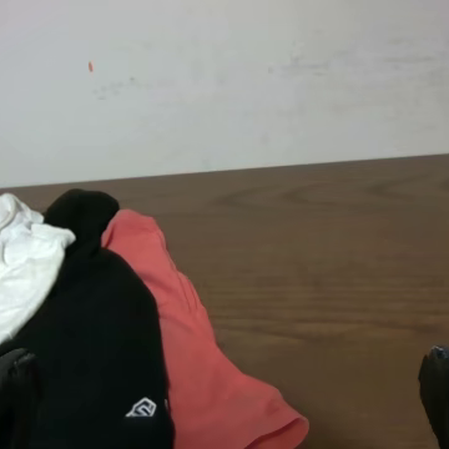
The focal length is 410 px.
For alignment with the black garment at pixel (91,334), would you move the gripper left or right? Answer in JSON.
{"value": "left"}
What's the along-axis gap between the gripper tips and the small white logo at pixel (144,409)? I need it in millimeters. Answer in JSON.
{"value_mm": 107}
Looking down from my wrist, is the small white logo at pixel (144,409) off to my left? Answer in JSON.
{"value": true}
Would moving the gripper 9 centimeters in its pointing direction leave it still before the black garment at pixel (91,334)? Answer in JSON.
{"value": true}
